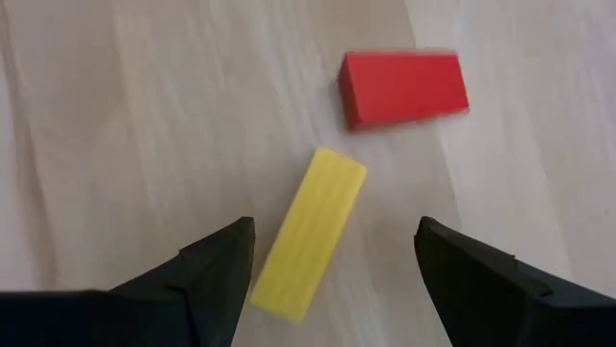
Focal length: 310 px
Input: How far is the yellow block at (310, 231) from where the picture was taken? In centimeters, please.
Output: The camera sees the yellow block at (310, 231) at a depth of 13.1 centimeters.
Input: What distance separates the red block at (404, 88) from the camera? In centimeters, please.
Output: The distance from the camera to the red block at (404, 88) is 13.4 centimeters.
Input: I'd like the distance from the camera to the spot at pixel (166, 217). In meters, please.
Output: In camera coordinates, the spot at pixel (166, 217) has a depth of 0.144 meters.
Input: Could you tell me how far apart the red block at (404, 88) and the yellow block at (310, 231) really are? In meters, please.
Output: Between the red block at (404, 88) and the yellow block at (310, 231), the distance is 0.073 meters.
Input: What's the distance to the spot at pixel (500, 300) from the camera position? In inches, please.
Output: In this image, the depth of the spot at pixel (500, 300) is roughly 2.6 inches.
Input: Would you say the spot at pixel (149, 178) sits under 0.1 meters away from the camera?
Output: No
